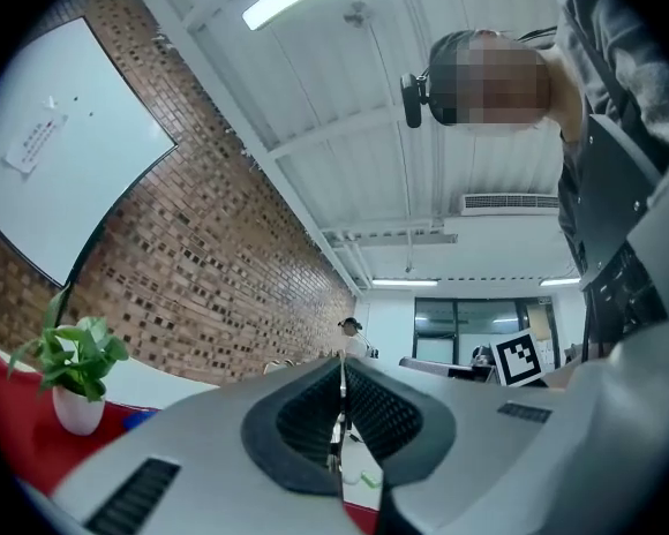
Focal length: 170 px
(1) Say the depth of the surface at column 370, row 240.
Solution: 3.74 meters
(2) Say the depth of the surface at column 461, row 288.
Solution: 4.43 meters
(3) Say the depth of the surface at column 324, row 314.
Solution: 3.56 meters
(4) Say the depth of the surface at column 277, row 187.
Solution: 2.33 meters
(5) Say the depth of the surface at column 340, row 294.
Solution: 4.36 meters
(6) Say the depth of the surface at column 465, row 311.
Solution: 4.45 meters
